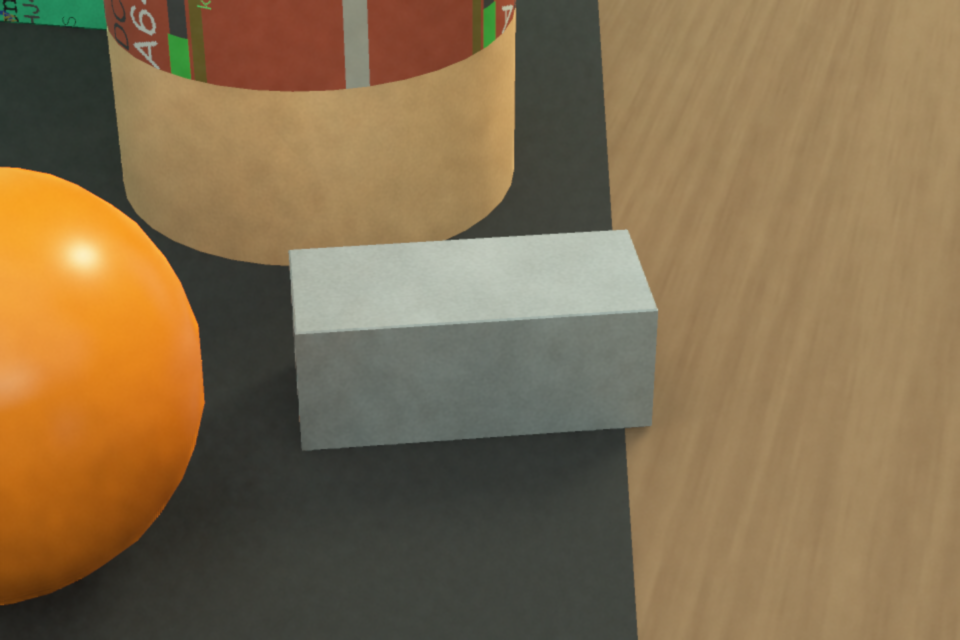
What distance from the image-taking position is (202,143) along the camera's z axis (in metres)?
0.396

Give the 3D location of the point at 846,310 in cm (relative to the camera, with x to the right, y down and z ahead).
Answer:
(7.4, -0.2, 39.2)

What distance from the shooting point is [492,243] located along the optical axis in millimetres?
363

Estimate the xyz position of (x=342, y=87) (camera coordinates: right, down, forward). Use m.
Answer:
(-0.027, -0.046, 0.385)

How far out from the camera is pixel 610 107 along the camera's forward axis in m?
0.470

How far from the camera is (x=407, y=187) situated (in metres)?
0.402

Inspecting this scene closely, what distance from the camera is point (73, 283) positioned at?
0.286m

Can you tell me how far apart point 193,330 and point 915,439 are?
5.27 inches

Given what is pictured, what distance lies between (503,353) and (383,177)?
69 mm

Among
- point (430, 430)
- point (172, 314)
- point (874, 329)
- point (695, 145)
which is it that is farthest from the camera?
point (695, 145)

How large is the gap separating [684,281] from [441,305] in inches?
2.97

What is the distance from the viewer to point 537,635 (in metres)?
0.309

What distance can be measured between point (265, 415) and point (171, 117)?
0.074 metres

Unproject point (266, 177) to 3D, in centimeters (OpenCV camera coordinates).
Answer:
(-4.3, -2.9, 39.5)

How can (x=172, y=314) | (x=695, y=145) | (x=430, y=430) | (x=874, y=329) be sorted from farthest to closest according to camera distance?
1. (x=695, y=145)
2. (x=874, y=329)
3. (x=430, y=430)
4. (x=172, y=314)

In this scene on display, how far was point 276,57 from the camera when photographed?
0.381m

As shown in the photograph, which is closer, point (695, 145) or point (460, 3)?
point (460, 3)

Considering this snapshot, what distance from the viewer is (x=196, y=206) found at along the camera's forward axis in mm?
405

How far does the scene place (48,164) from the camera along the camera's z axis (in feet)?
1.458

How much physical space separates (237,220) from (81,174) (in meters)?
0.056

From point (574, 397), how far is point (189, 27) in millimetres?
107

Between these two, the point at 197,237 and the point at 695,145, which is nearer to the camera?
the point at 197,237
